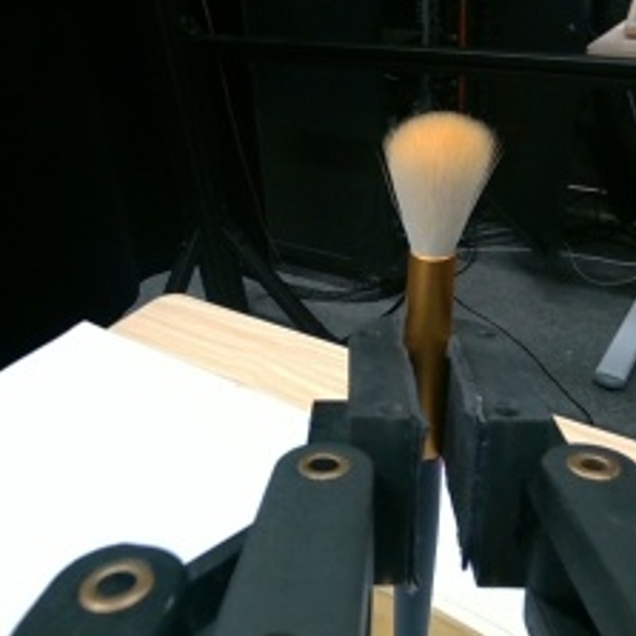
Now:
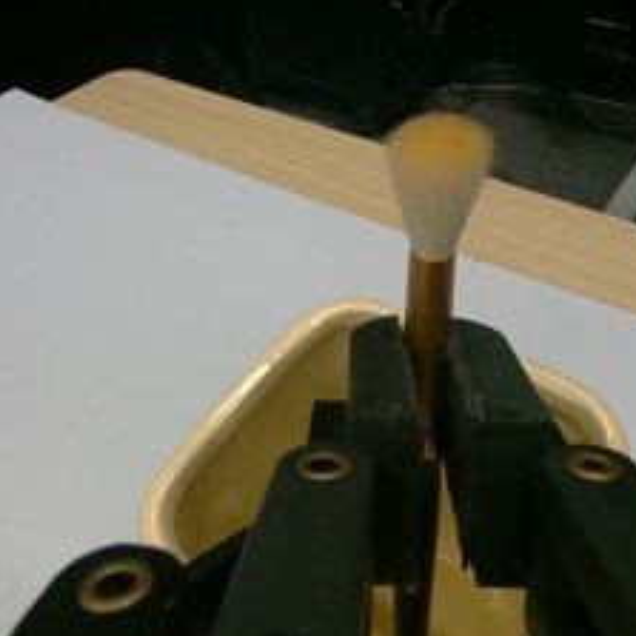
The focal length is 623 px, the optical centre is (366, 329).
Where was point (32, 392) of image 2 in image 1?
hidden
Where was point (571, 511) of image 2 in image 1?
on the gripper
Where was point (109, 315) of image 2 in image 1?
[164, 532]
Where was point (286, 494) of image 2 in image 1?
on the gripper
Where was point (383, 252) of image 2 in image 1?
hidden
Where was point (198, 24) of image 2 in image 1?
[222, 213]
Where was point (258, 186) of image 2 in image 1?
[281, 408]
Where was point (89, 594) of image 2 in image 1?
on the gripper
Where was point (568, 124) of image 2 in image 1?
[561, 280]
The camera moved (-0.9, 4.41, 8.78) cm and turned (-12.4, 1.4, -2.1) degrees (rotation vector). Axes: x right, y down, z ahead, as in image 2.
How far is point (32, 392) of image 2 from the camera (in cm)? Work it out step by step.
In image 1: hidden, so can't triangulate
Estimated depth ≈ 28.2 cm
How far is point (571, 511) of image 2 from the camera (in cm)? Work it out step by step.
In image 1: it moves with the camera, so can't triangulate
Estimated depth ≈ 6.1 cm
